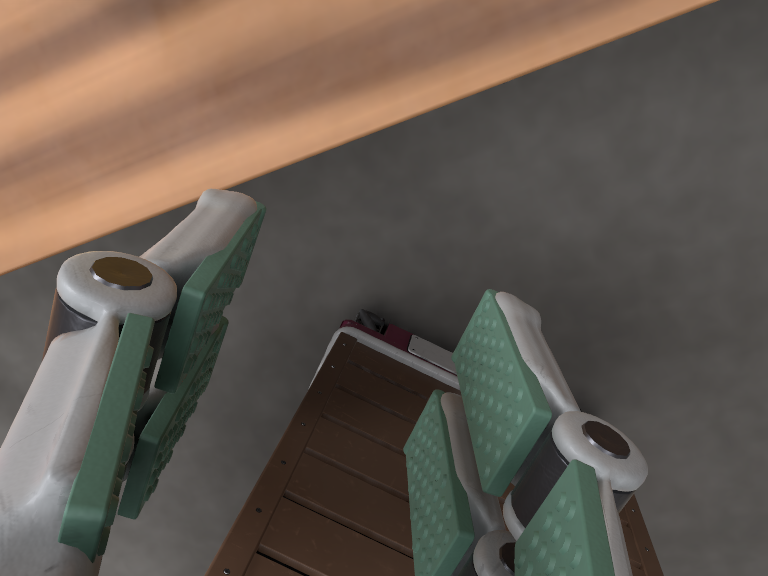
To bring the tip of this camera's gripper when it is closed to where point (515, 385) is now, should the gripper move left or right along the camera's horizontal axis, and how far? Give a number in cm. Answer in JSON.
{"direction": "right", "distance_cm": 3.4}

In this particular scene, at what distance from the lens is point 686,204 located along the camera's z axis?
1.000m

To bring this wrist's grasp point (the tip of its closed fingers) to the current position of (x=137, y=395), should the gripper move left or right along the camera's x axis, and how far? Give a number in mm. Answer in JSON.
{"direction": "left", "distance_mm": 19}

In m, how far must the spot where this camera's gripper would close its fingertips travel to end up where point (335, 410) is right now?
0.671

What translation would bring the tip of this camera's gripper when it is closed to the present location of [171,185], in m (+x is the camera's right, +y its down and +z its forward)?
(-0.089, -0.067, 0.155)

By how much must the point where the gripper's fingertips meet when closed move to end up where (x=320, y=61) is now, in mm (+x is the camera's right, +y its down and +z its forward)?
(-17, -114, 128)

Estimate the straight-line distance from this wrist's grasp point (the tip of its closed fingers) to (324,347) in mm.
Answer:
1055

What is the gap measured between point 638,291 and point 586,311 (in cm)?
9.1

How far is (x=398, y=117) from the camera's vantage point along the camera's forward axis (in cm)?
26.5

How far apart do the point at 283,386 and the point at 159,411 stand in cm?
113.3

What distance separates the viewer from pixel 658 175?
99.3cm

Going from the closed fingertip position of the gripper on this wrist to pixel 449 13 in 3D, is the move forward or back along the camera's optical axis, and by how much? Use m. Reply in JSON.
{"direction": "forward", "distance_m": 0.114}

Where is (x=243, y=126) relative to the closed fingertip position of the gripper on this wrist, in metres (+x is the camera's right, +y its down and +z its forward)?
(-0.052, -0.091, 0.141)

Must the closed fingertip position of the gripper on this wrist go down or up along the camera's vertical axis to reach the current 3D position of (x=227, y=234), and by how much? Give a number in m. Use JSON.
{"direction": "up", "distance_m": 0.029}

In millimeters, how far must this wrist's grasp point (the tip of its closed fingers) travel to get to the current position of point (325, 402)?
673

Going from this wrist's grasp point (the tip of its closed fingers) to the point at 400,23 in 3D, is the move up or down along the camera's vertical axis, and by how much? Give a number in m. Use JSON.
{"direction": "up", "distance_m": 0.126}

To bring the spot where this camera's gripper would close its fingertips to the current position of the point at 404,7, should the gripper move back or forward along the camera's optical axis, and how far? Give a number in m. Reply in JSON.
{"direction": "forward", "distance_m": 0.116}

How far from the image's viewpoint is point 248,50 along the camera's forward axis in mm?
265

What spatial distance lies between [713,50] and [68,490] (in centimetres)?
107.7

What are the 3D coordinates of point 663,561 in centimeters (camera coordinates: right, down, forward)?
(54.7, 53.5, 121.8)
